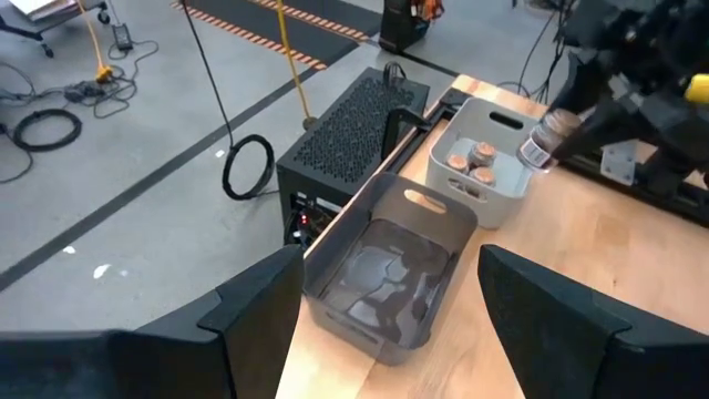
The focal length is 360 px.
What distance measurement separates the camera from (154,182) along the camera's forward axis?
5.326ft

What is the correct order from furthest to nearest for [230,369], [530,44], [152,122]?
[530,44]
[152,122]
[230,369]

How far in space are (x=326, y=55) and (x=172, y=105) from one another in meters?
1.05

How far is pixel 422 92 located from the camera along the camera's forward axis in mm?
1229

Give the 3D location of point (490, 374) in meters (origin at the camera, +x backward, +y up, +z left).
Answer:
(-0.386, -0.185, -0.144)

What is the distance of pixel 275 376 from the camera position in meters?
0.08

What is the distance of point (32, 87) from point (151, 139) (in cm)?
88.9

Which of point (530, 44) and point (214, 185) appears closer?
point (214, 185)

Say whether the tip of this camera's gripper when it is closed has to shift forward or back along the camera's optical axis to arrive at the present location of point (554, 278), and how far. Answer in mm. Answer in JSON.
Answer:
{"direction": "back", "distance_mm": 30}

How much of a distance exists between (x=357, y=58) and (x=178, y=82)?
116.0 cm

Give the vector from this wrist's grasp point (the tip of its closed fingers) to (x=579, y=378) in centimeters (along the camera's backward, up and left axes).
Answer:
(4.5, -1.3, -3.1)

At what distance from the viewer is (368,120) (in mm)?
1106

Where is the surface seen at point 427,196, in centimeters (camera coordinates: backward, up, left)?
(-45.6, 0.8, -8.8)

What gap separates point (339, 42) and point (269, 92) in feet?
2.54

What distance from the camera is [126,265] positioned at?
134.3 centimetres

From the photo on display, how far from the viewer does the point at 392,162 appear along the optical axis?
0.57 m

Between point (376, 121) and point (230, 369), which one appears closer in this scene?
point (230, 369)

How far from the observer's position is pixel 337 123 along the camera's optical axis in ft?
3.54

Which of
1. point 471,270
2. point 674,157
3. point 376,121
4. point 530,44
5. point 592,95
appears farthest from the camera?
point 530,44

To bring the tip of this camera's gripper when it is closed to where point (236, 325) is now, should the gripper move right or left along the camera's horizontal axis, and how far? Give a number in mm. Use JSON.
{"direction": "left", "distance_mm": 31}

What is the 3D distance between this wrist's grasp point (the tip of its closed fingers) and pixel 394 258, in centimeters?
36.6

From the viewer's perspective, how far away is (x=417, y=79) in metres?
2.33

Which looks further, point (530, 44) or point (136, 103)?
point (530, 44)

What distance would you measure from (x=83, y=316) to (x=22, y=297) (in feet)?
0.78

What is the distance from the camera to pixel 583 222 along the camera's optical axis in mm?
544

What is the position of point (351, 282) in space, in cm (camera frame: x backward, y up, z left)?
(-44.2, -9.7, 0.7)

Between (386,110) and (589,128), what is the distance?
86.8 cm
